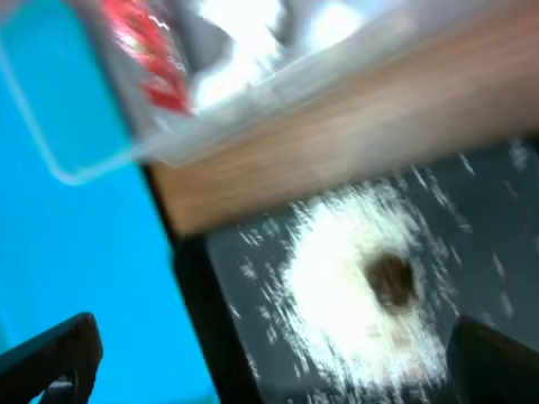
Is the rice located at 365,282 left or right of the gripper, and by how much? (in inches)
Approximately 2.6 in right.
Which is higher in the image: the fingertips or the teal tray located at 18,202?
In the image, the teal tray located at 18,202 appears higher than the fingertips.
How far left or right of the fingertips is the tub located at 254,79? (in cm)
Around 1.3 cm left.
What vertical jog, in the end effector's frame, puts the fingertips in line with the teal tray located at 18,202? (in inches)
Move 3.6 in down.
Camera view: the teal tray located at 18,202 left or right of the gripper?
The teal tray located at 18,202? left.
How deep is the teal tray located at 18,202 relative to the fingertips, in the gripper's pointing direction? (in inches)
Close to 10.9 in.
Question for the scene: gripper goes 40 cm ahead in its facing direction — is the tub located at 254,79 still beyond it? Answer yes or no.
no
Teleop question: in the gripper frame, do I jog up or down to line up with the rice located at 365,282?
It's down.
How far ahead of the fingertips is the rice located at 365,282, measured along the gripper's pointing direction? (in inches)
About 5.7 in.
